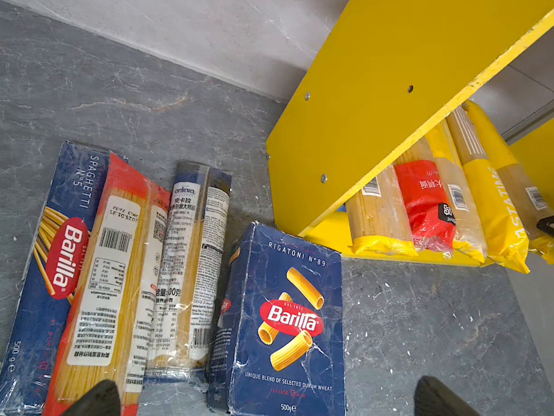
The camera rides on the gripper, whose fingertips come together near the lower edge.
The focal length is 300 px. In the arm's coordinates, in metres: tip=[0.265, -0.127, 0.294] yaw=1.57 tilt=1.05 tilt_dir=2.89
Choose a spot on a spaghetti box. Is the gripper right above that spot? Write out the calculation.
Spaghetti box: at (276, 367)
Where the gripper would land: (156, 413)
Error right in the picture ≈ 0.109 m
Error up in the picture ≈ 0.040 m
Picture right, in the arm's axes = (cos(yaw), sin(yaw)) = (cos(1.57), sin(1.57)) = (0.001, 1.000)
Picture up, in the arm's axes = (-sin(yaw), cos(yaw)) = (-1.000, 0.001)
Move = error right × picture right + error up × picture up = 0.109 × (0.001, 1.000) + 0.040 × (-1.000, 0.001) = (-0.040, 0.109) m
Goal = tip + move = (0.265, -0.127) + (-0.040, 0.109) = (0.225, -0.018) m
Length of the move = √((-0.040)² + 0.109²) = 0.116 m
Lined up (within 0.02 m)? 0.116 ≥ 0.02, so no
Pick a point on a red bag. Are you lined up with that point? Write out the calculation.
Red bag: at (426, 201)
Where the gripper would land: (156, 413)
Error right in the picture ≈ 0.251 m
Error up in the picture ≈ 0.201 m
Picture right, in the arm's axes = (cos(yaw), sin(yaw)) = (cos(1.57), sin(1.57)) = (0.001, 1.000)
Picture up, in the arm's axes = (-sin(yaw), cos(yaw)) = (-1.000, 0.001)
Move = error right × picture right + error up × picture up = 0.251 × (0.001, 1.000) + 0.201 × (-1.000, 0.001) = (-0.201, 0.251) m
Goal = tip + move = (0.265, -0.127) + (-0.201, 0.251) = (0.064, 0.124) m
Length of the move = √((-0.201)² + 0.251²) = 0.322 m
Lined up (within 0.02 m)? 0.322 ≥ 0.02, so no
